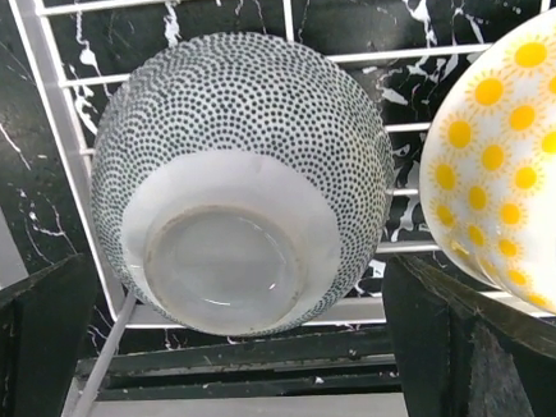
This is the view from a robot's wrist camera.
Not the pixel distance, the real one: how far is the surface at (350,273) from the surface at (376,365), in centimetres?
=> 17 centimetres
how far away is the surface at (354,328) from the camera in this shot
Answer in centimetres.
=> About 30 centimetres.
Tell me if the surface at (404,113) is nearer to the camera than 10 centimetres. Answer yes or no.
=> no
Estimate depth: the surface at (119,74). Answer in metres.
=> Its depth is about 0.22 metres.
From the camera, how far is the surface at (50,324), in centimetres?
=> Approximately 11 centimetres.
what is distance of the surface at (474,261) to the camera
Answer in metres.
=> Close to 0.18 metres.
